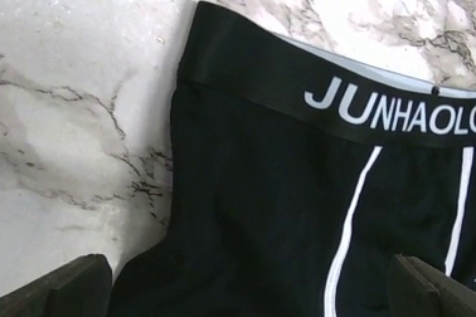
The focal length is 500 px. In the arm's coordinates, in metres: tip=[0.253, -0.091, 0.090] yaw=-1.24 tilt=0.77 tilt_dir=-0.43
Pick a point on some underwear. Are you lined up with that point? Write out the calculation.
Underwear: at (323, 164)
Spot straight below the gripper: (152, 197)
Offset right in the picture ≈ 0.082 m
Offset up in the picture ≈ 0.005 m
Picture right, in the arm's axes = (cos(yaw), sin(yaw)) = (cos(-1.24), sin(-1.24)) = (0.325, -0.946)
Picture up, in the arm's axes = (-sin(yaw), cos(yaw)) = (0.946, 0.325)
Move = offset right × picture right + offset up × picture up = 0.082 × (0.325, -0.946) + 0.005 × (0.946, 0.325) = (0.031, -0.076) m
New position = tip + move = (0.253, -0.091) + (0.031, -0.076) = (0.284, -0.167) m
Length of the move = √(0.031² + (-0.076)²) = 0.082 m
Lined up (within 0.02 m)? 0.082 ≥ 0.02, so no
